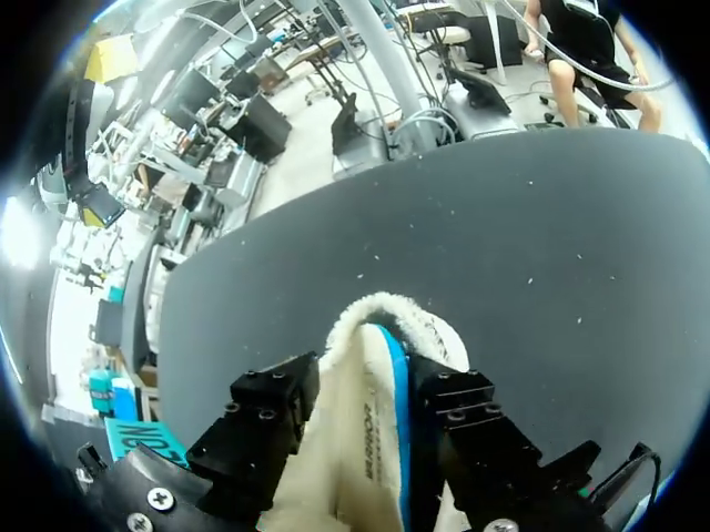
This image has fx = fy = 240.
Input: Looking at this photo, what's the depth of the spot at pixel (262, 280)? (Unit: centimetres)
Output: From where the picture was taken, the spot at pixel (262, 280) is about 23.4 cm away.
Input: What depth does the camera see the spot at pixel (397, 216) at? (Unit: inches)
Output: The spot at pixel (397, 216) lies at roughly 7.1 in from the camera.
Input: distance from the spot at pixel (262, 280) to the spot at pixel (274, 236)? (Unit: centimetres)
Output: As the crow flies, the spot at pixel (262, 280) to the spot at pixel (274, 236) is 5.2 cm.
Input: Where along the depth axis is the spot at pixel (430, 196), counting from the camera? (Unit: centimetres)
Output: The distance from the camera to the spot at pixel (430, 196) is 17.3 cm.
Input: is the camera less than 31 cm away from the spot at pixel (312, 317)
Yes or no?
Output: yes
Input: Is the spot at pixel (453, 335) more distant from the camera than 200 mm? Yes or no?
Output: no
